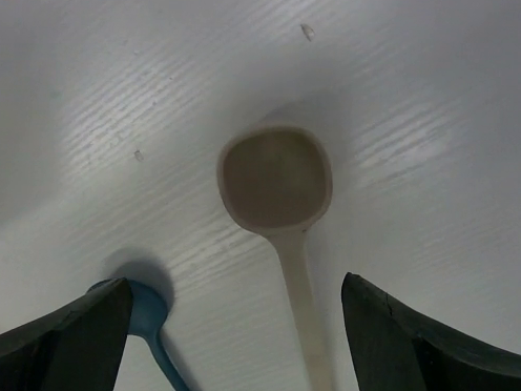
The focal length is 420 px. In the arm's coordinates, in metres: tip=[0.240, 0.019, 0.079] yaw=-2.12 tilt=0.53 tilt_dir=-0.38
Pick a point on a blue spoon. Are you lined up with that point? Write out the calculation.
Blue spoon: pixel (149, 311)
Going straight down, the gripper lands at: (252, 228)
Offset right in the image: about -0.054 m
Offset up in the image: about -0.046 m
Image right, in the arm's axes = (cos(yaw), sin(yaw)) = (cos(-2.12), sin(-2.12)) = (-0.522, -0.853)
Image up, in the arm's axes = (-sin(yaw), cos(yaw)) = (0.853, -0.522)
Move = offset right * image right + offset up * image up = -0.054 * (-0.522, -0.853) + (-0.046) * (0.853, -0.522) = (-0.011, 0.070) m
Goal = tip + move = (0.240, 0.019) + (-0.011, 0.070) = (0.229, 0.089) m
Length of the move = sqrt((-0.011)^2 + 0.070^2) = 0.071 m
Lined up (within 0.02 m)? 0.071 >= 0.02, so no
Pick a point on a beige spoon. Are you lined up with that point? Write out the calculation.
Beige spoon: pixel (275, 185)
Going straight down, the gripper lands at: (252, 228)
Offset right in the image: about 0.012 m
Offset up in the image: about 0.028 m
Image right, in the arm's axes = (cos(yaw), sin(yaw)) = (cos(-2.12), sin(-2.12)) = (-0.522, -0.853)
Image up, in the arm's axes = (-sin(yaw), cos(yaw)) = (0.853, -0.522)
Move = offset right * image right + offset up * image up = 0.012 * (-0.522, -0.853) + 0.028 * (0.853, -0.522) = (0.018, -0.025) m
Goal = tip + move = (0.240, 0.019) + (0.018, -0.025) = (0.258, -0.006) m
Length of the move = sqrt(0.018^2 + (-0.025)^2) = 0.031 m
Lined up (within 0.02 m)? 0.031 >= 0.02, so no
